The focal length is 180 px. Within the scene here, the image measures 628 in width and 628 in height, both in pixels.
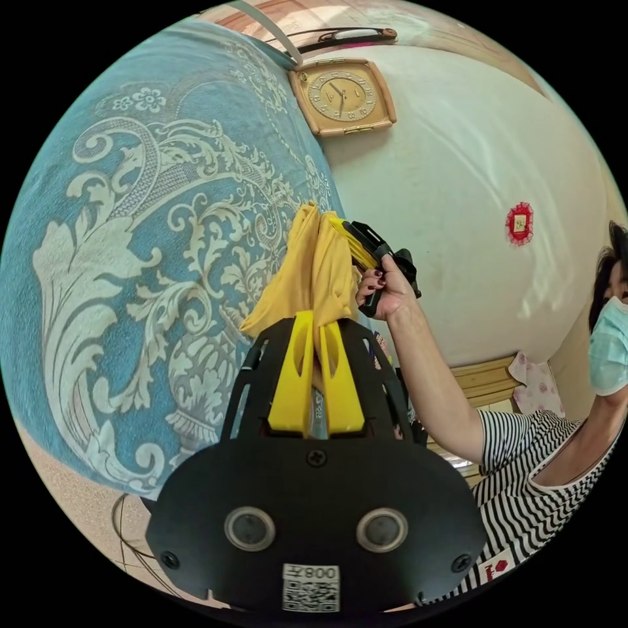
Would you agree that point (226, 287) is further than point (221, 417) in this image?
Yes

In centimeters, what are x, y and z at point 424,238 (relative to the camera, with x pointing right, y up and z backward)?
(78.7, 58.9, -111.4)

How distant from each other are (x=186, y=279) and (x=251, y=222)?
0.490 ft

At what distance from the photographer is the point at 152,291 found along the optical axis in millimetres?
111

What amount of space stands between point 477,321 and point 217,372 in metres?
2.322

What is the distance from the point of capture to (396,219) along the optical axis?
107.0 centimetres

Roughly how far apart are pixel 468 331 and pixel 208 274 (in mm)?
2393

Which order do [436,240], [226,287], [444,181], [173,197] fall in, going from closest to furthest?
[173,197]
[226,287]
[444,181]
[436,240]

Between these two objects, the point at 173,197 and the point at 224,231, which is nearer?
the point at 173,197

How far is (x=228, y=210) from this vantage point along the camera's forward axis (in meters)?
0.201

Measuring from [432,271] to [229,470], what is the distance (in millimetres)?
1639

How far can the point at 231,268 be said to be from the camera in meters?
0.205

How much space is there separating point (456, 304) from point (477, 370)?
1371 mm

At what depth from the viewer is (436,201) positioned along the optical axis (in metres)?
0.906

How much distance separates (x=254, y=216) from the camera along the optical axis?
250mm

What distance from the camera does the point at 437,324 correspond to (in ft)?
5.522

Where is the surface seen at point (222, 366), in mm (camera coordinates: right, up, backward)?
(-98, -48, -175)

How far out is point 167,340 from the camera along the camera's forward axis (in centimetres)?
12.0

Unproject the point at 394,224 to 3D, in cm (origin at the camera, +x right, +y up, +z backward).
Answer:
(53.7, 65.9, -109.6)

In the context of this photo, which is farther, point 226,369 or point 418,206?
point 418,206

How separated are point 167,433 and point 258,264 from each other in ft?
0.778

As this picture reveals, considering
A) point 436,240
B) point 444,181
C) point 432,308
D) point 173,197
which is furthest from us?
point 432,308

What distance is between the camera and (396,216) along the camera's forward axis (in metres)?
1.056
